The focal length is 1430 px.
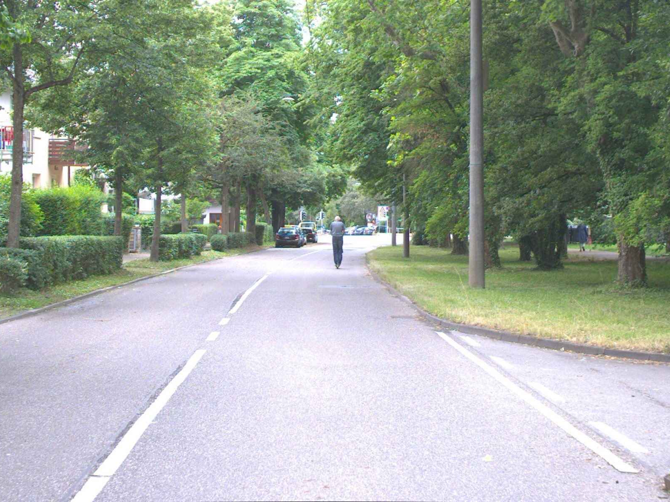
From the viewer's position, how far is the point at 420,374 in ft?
49.1

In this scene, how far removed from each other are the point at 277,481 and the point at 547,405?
4.49m

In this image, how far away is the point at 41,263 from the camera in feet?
85.4

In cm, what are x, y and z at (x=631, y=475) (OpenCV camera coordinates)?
(182, 137, 884)

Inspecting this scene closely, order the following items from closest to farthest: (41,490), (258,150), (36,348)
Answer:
(41,490) → (36,348) → (258,150)

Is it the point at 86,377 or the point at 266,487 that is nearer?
the point at 266,487

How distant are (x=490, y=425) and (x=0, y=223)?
28.1 meters

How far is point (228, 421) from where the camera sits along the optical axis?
37.3 feet

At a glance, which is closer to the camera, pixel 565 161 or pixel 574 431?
pixel 574 431

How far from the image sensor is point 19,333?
19871mm

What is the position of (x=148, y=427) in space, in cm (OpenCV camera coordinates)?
(-140, 132, 1077)

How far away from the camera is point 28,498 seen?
314 inches

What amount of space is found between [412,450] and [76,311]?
53.8 ft

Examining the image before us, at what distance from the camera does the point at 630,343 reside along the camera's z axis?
17659 millimetres

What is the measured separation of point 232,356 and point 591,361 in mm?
4245

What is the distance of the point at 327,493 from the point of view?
8197 millimetres

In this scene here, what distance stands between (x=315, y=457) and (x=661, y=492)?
229 centimetres

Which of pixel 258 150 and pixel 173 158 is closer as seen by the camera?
pixel 173 158

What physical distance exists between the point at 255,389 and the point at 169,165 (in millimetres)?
36460

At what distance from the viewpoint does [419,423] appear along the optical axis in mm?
11218

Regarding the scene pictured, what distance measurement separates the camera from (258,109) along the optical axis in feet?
254

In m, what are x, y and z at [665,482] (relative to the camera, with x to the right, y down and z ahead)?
(1.99, 1.39, 8.69)

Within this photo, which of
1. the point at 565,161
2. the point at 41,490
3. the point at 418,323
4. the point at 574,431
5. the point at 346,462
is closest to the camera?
the point at 41,490
